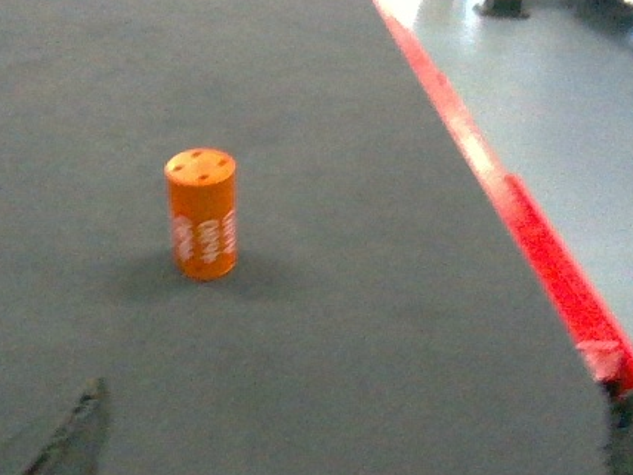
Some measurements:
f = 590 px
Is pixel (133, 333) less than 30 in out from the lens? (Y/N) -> Y.
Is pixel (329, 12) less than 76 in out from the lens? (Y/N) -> Y.
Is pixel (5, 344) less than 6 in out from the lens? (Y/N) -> N.
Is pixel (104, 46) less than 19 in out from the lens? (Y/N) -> N.
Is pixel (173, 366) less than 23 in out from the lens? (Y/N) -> Y.
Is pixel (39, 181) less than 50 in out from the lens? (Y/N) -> Y.
